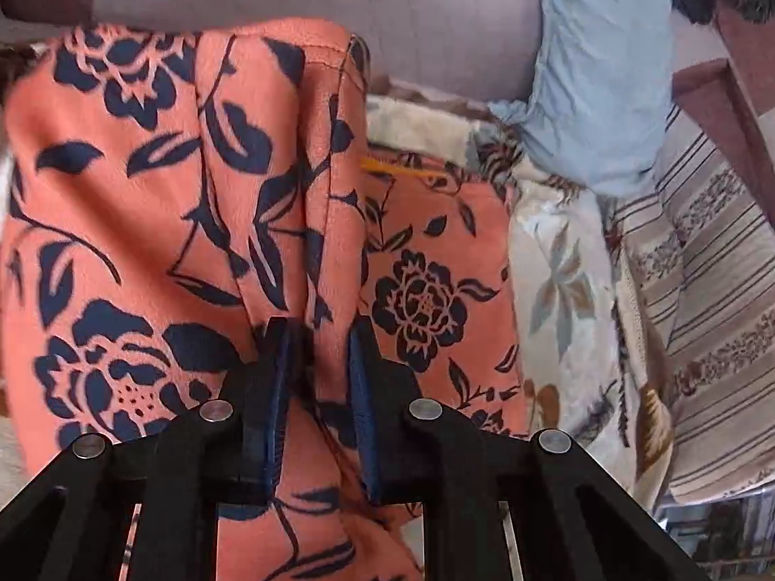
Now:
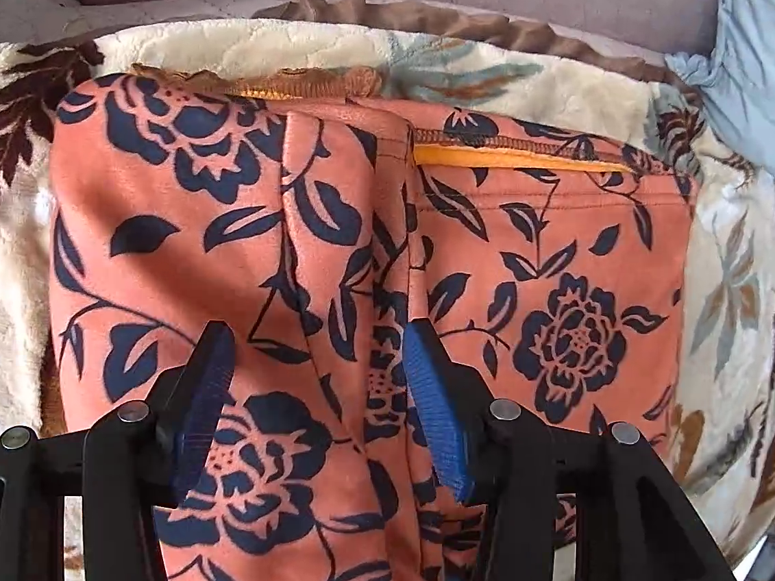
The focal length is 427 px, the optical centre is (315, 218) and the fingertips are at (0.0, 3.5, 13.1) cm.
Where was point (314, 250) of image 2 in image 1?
[227, 179]
